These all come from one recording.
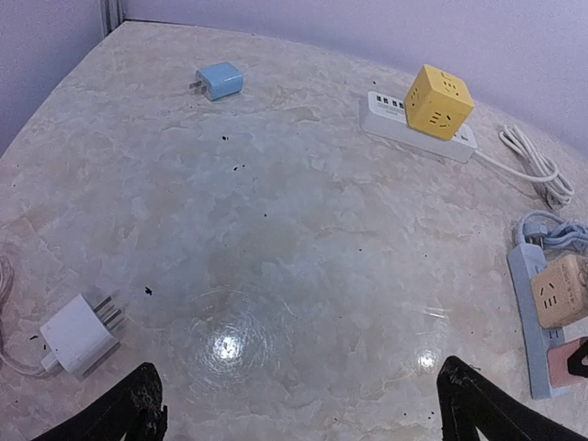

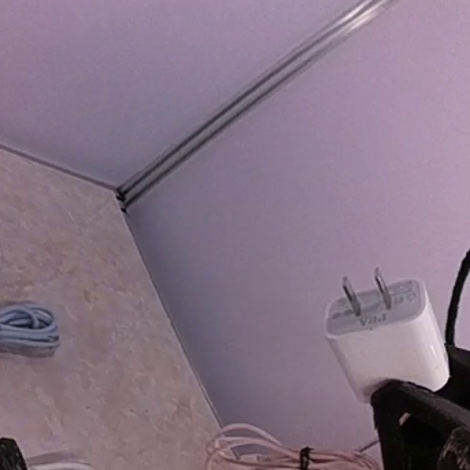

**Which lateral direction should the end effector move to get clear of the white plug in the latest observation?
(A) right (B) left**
B

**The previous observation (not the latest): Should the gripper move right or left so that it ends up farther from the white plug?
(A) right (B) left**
A

